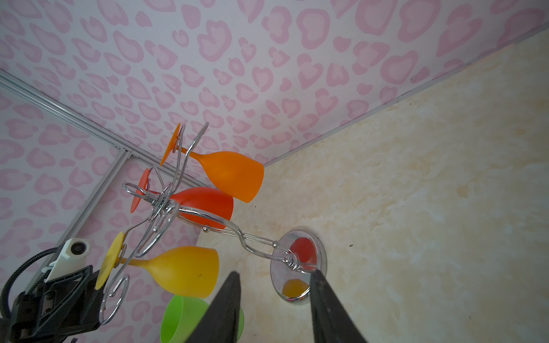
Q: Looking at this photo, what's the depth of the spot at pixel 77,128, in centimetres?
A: 70.4 centimetres
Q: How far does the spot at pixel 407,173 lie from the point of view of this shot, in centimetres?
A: 37.2 centimetres
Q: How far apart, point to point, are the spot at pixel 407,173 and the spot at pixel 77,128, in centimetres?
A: 104.3 centimetres
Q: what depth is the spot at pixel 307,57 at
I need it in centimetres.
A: 45.0 centimetres
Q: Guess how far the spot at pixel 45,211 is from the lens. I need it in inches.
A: 23.5 inches
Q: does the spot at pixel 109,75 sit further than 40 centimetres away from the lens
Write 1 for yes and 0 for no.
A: 1
